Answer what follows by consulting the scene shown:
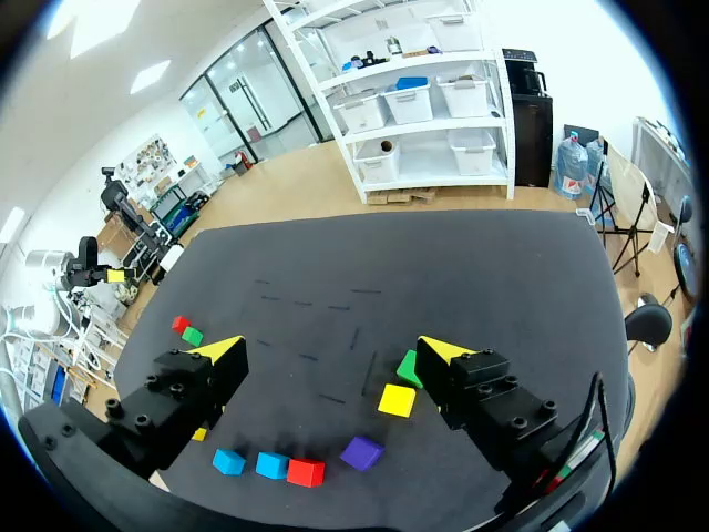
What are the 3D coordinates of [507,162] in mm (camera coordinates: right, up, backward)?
(1028, 591, -1073)

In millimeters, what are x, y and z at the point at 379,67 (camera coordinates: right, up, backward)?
(221, 1076, -975)

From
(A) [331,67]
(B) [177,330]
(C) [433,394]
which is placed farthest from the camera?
(A) [331,67]

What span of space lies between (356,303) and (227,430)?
290mm

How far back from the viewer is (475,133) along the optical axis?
3.914ft

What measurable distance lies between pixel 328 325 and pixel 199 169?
13.586 feet

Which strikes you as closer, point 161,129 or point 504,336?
point 504,336

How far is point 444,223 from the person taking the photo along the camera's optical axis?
1.222 ft

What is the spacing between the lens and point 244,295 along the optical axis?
0.449 metres

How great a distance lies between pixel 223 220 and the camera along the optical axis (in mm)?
2633

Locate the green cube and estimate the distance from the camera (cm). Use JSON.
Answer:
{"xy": [409, 367], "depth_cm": 21.8}

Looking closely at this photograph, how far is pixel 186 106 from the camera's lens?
2.972 metres

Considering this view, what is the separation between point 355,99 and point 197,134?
12.299 ft

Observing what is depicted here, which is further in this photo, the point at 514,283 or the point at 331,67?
the point at 331,67

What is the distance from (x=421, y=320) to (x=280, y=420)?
22.9 centimetres

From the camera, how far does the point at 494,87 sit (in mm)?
895

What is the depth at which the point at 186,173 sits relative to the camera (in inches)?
118.82

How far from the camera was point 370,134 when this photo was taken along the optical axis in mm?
1295
